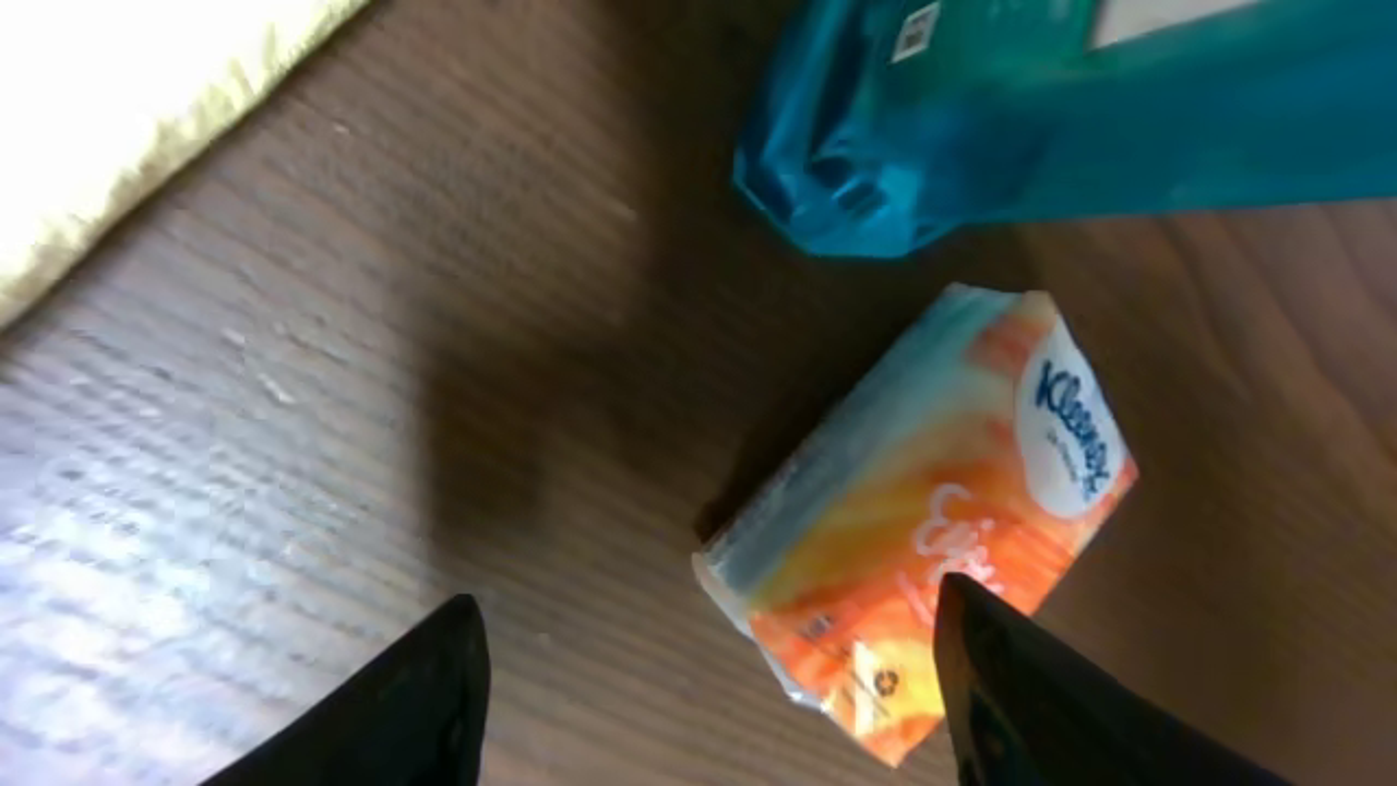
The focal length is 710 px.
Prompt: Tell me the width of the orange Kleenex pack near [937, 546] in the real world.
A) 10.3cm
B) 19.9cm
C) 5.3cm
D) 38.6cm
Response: C

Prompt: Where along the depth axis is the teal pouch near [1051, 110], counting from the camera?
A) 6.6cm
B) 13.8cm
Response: A

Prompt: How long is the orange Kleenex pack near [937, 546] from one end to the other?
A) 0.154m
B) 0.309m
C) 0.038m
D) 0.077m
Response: D

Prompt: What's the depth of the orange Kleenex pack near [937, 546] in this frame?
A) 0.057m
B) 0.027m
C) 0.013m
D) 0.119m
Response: D

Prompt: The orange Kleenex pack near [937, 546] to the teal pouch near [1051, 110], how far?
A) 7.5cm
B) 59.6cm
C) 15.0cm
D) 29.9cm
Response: A

